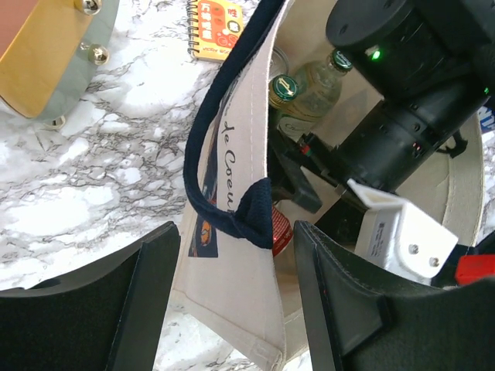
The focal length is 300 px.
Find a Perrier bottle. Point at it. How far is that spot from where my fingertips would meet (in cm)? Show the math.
Where the fingertips would meet: pixel (235, 227), depth ≈ 14.9 cm
Perrier bottle: pixel (319, 79), depth ≈ 32.4 cm
Ahead = object depth − fingertip depth = 32.4 − 14.9 = 17.5 cm
Right of the fingertips ≈ 8.1 cm
Down from the fingertips ≈ -13.7 cm
Total distance = √(ahead² + right² + down²) = √(17.5² + 8.1² + (-13.7)²) = 23.7 cm
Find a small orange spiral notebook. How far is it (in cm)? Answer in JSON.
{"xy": [215, 27], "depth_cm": 45.4}
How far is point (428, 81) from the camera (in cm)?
18.3
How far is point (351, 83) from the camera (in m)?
0.362
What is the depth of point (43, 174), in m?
0.355
